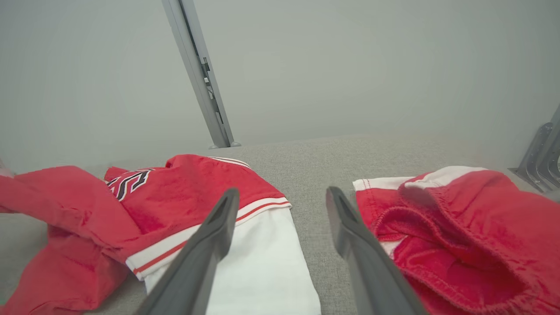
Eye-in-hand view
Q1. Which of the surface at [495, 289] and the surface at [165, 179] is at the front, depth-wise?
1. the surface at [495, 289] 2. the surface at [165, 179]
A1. 1.

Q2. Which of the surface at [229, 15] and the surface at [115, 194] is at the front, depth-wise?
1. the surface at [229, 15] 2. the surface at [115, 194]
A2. 2.

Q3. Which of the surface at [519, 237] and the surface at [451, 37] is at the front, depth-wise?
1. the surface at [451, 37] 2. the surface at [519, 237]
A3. 2.

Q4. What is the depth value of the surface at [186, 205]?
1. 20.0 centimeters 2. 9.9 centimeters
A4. 1.

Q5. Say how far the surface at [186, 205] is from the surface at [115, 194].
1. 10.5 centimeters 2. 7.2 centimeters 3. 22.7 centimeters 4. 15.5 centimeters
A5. 2.

